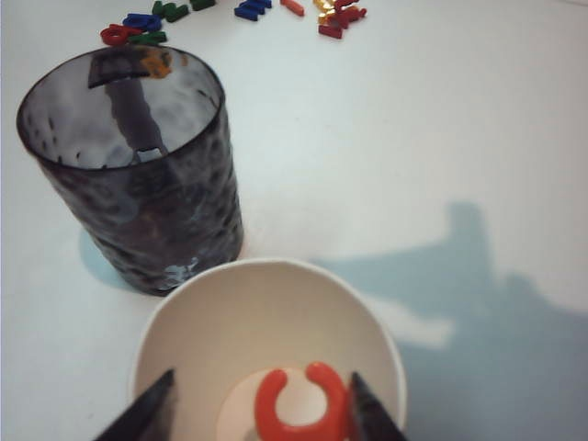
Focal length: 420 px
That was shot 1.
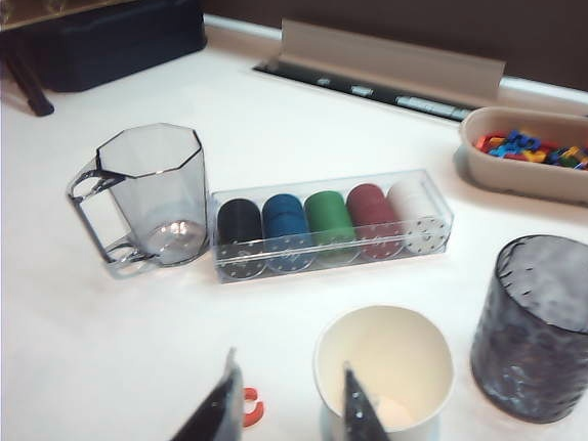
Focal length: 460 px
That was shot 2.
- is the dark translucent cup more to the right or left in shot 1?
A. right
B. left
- B
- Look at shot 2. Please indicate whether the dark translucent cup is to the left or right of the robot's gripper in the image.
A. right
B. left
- A
